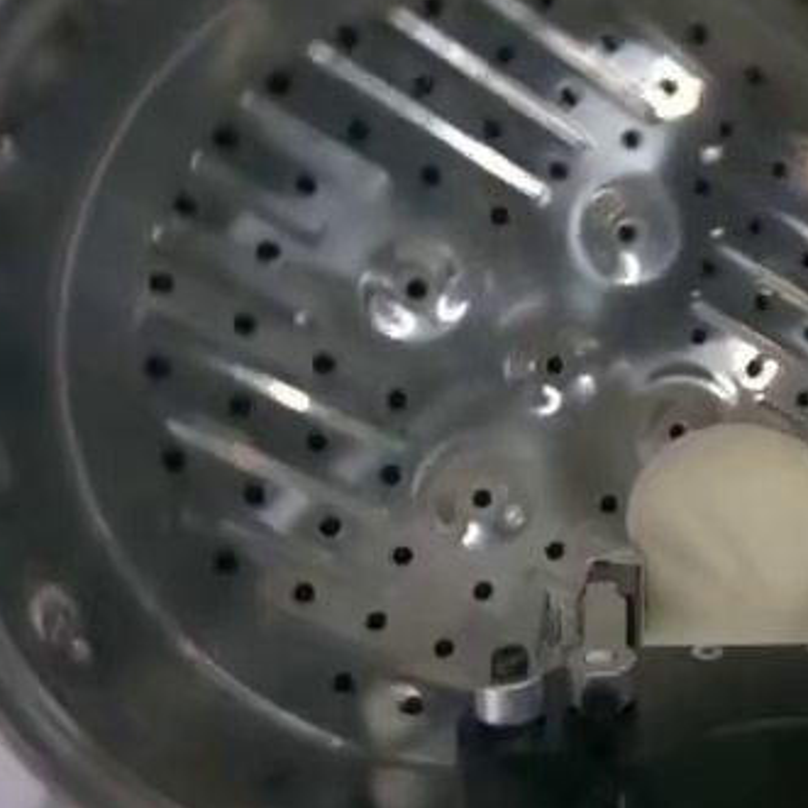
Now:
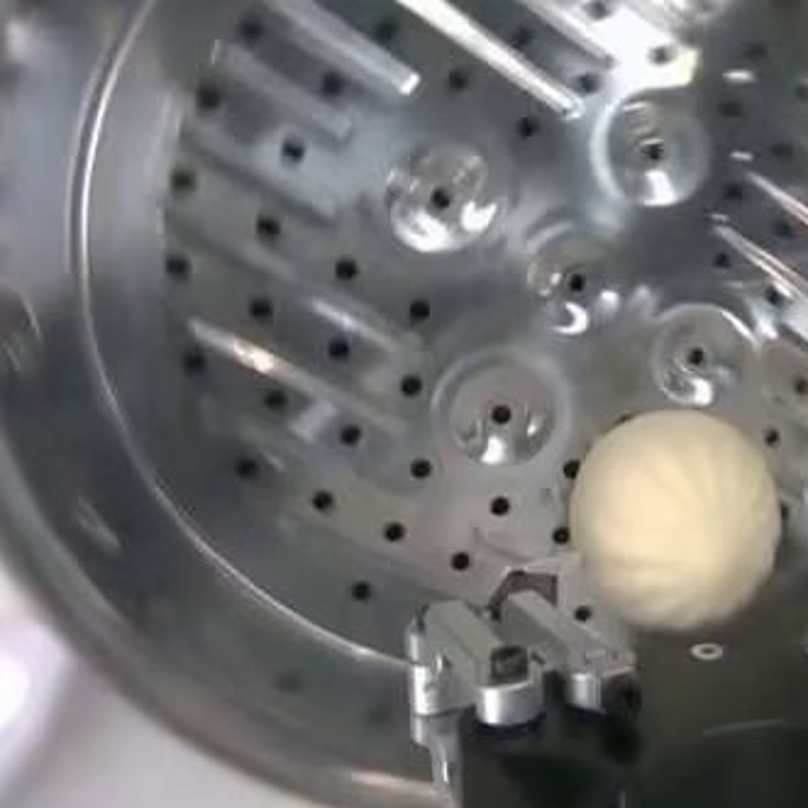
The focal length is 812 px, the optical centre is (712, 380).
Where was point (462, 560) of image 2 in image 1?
[445, 646]
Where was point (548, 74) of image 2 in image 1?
[519, 164]
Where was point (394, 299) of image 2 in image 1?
[371, 389]
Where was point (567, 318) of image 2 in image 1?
[545, 401]
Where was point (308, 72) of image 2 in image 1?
[282, 175]
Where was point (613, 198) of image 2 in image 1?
[590, 281]
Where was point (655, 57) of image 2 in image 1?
[626, 141]
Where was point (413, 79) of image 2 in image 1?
[384, 176]
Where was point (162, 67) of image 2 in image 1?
[139, 178]
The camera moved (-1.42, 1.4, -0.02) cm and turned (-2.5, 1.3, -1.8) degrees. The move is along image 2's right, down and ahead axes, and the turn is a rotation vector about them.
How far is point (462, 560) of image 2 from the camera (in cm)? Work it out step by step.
In image 1: (445, 646)
Lens distortion: small
Corrected for the turn = (445, 646) rotated by (2.5, -1.3, 1.8) degrees = (420, 601)
Disparity in x = 420 - 462 = -42 px
Pixels from centre = 420 - 712 = -292 px
Depth = (focal length × move right - pixels from centre × move ahead) / disparity = (812 × (-1.42) - (-292) × (-0.02)) / (-42) = (-1153.04 - 5.84) / (-42) = -1158.88 / (-42) = 27.6 cm
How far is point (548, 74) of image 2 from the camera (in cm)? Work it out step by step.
In image 1: (519, 164)
Lens distortion: small
Corrected for the turn = (519, 164) rotated by (2.5, -1.3, 1.8) degrees = (504, 118)
Disparity in x = 504 - 548 = -44 px
Pixels from centre = 504 - 712 = -208 px
Depth = (focal length × move right - pixels from centre × move ahead) / disparity = (812 × (-1.42) - (-208) × (-0.02)) / (-44) = (-1153.04 - 4.16) / (-44) = -1157.2 / (-44) = 26.3 cm
